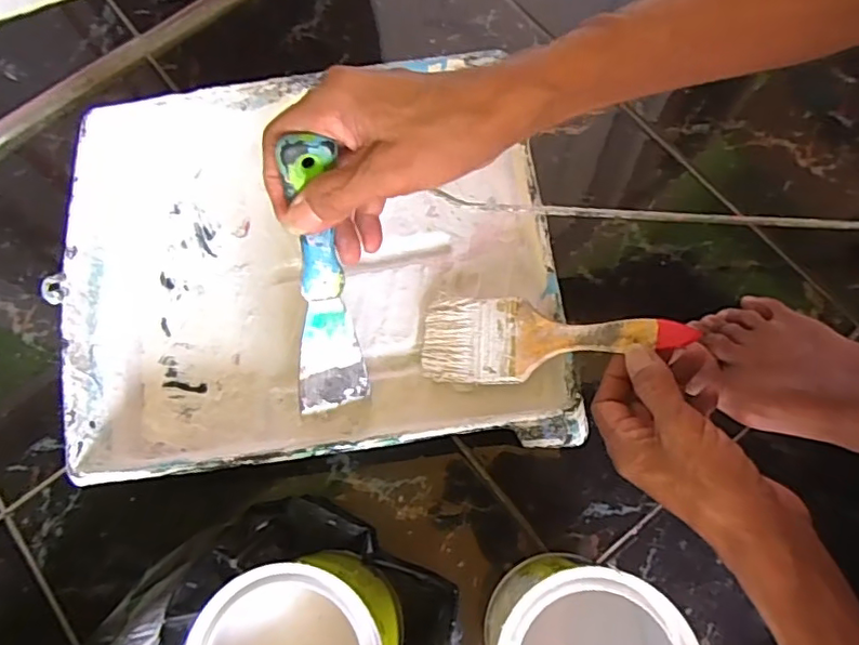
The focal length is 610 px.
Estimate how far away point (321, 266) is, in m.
0.356
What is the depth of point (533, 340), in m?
0.403
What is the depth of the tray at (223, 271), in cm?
47.2
